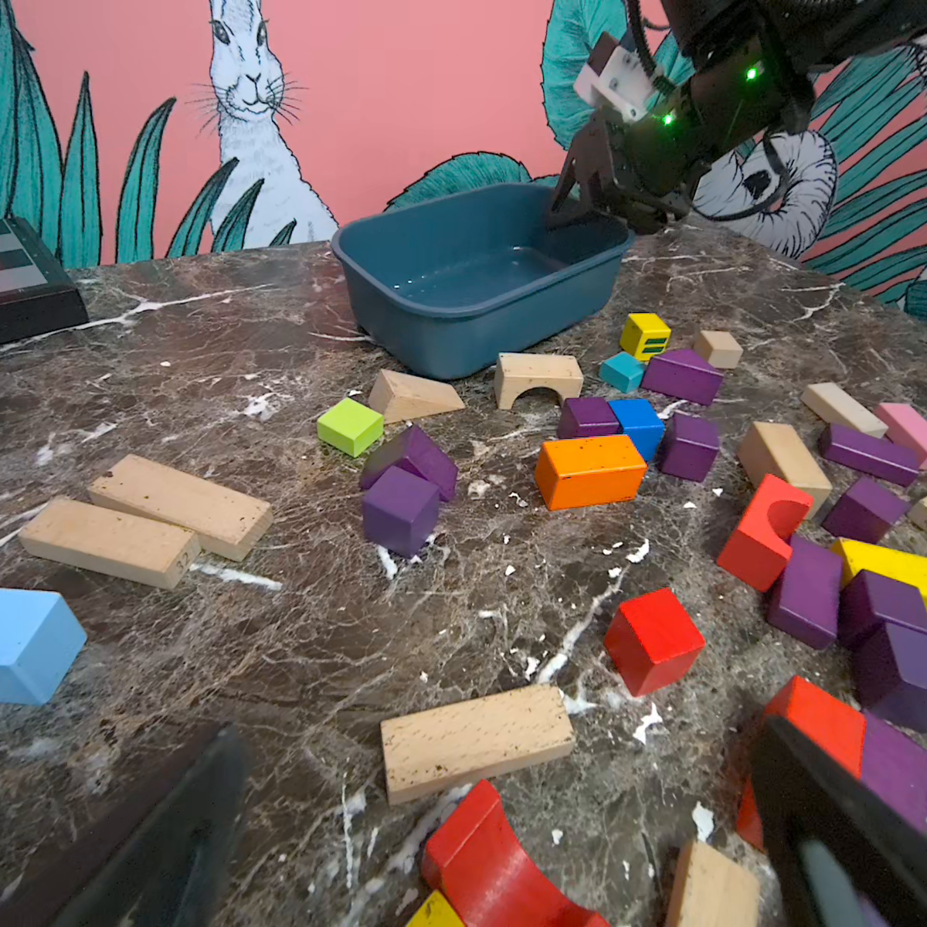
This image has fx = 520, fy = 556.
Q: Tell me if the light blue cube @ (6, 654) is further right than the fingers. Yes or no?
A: No
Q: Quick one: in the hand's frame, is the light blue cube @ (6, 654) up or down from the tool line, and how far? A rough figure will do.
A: Shift 2 inches down.
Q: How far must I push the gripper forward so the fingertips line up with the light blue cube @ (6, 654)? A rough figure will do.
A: Close to 3 inches.
